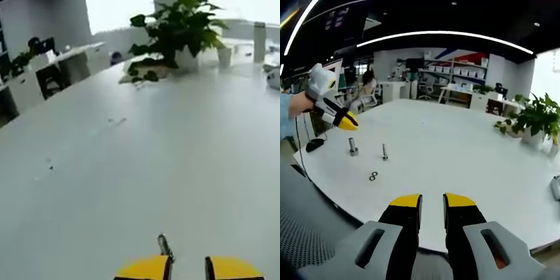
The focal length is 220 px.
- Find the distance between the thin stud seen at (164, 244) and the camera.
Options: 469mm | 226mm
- 226mm
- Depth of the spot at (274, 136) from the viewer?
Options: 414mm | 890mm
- 414mm
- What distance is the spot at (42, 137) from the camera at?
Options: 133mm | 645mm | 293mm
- 645mm
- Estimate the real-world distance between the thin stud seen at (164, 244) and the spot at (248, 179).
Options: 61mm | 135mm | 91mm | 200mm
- 200mm
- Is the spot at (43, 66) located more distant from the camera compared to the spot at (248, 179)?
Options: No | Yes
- Yes
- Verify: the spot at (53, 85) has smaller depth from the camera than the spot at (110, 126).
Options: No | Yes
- No
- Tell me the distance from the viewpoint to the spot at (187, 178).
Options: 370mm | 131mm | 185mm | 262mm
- 370mm
